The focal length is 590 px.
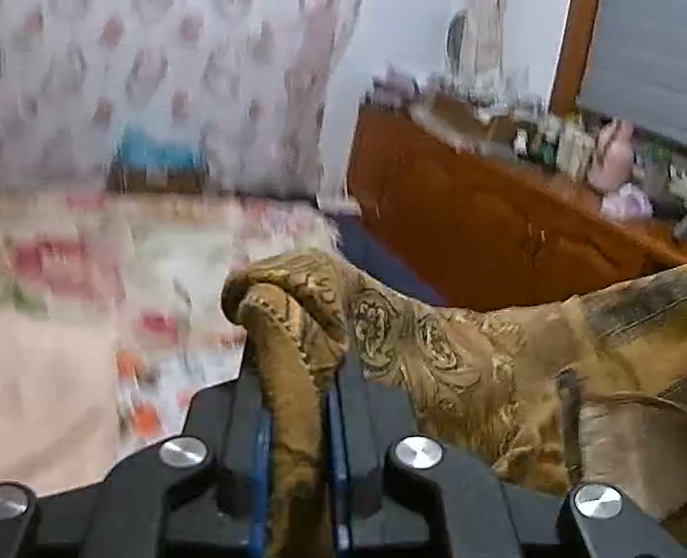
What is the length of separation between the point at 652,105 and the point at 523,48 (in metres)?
0.635

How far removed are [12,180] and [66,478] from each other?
1981 mm

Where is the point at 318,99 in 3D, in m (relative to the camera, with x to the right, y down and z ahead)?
(-0.102, -0.766, 2.416)

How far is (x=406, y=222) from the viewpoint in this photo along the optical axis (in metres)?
2.368

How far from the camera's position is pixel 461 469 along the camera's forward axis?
0.076 metres

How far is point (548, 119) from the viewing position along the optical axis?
2.097 m

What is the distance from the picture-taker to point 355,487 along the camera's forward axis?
76mm

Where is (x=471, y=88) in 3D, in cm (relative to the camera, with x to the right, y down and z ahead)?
(48.6, -69.2, 205.4)

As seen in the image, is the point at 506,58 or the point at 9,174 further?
the point at 506,58

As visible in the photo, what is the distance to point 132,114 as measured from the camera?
82.62 inches

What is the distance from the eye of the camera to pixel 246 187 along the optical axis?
2.446 metres

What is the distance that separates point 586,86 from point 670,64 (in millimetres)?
393

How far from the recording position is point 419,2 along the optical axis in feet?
8.083

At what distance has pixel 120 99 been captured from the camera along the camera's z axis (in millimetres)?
2045

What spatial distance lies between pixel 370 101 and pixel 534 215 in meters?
1.085

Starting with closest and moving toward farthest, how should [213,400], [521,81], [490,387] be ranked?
[213,400], [490,387], [521,81]

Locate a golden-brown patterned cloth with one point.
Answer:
(641, 355)

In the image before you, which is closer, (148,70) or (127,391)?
(127,391)
